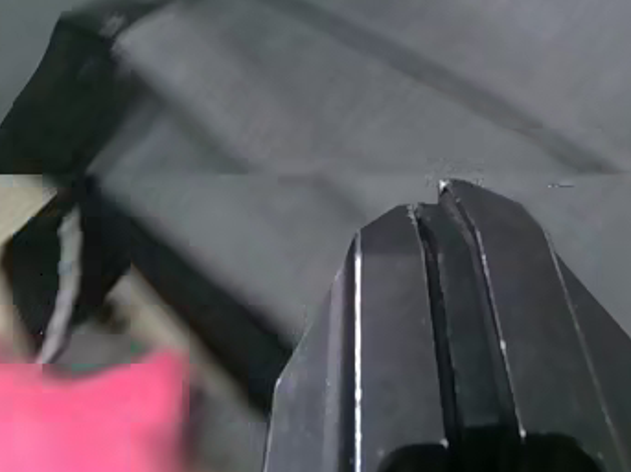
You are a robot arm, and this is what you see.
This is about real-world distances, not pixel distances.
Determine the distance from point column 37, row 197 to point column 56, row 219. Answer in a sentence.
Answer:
The distance separating point column 37, row 197 and point column 56, row 219 is roughly 3.2 centimetres.
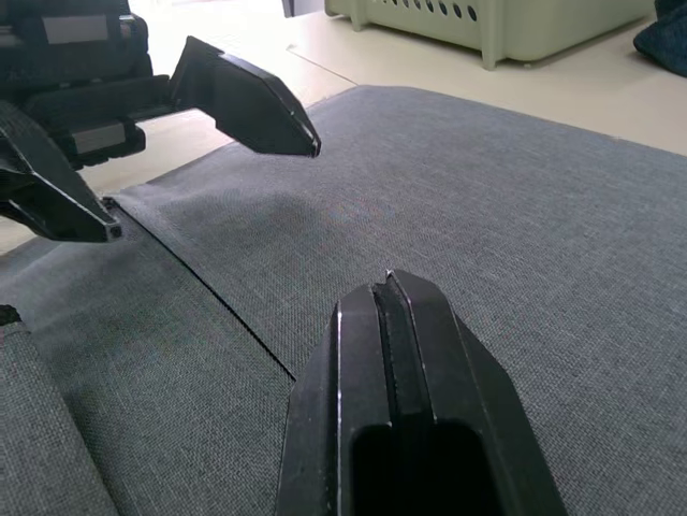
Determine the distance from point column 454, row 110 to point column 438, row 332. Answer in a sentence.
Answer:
The distance separating point column 454, row 110 and point column 438, row 332 is roughly 20.5 centimetres.
